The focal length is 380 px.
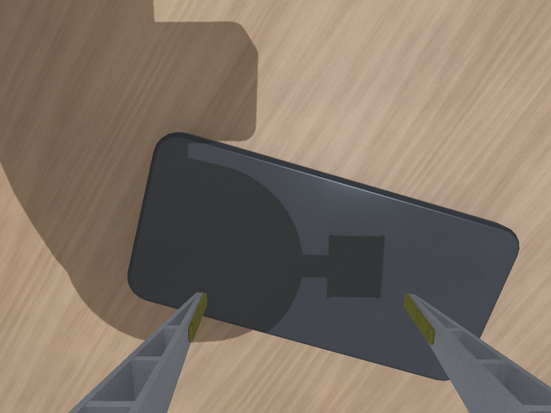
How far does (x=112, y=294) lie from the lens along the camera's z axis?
0.561 feet

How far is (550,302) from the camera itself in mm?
166

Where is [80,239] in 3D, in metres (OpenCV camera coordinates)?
(-0.085, 0.014, 0.166)

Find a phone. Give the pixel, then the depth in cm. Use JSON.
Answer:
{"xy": [311, 253], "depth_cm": 15.6}

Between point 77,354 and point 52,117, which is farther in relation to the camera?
point 77,354

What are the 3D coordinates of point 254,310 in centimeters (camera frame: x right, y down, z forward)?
(-0.9, 4.4, 16.2)

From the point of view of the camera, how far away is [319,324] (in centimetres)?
16.3

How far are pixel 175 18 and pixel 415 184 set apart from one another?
0.376ft

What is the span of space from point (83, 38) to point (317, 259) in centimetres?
12.6

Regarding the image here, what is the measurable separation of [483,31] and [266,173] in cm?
9.7

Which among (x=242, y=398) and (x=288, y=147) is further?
(x=242, y=398)

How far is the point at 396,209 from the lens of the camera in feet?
0.49

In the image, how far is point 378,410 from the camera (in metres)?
0.18

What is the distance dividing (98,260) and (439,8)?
17.2 cm

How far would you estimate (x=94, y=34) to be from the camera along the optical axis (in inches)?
5.80

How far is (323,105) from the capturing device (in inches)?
5.94

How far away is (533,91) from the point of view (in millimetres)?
148
